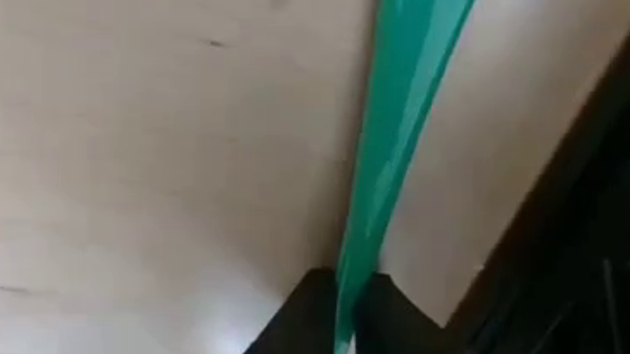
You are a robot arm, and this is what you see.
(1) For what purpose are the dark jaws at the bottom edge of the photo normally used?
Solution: They are normally used to grasp and hold objects.
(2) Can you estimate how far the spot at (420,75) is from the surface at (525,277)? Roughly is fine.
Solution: 6 cm
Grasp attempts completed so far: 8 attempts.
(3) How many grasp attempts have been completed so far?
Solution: 8 attempts
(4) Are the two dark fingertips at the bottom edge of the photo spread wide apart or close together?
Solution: The two dark fingertips are close together.
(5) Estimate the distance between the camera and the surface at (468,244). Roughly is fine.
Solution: 11 cm
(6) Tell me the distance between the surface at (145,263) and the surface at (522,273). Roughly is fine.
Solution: 8 cm
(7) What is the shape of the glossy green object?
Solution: Long and tapering towards the bottom
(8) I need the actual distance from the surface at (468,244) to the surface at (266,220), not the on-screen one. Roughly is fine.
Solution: 4 cm
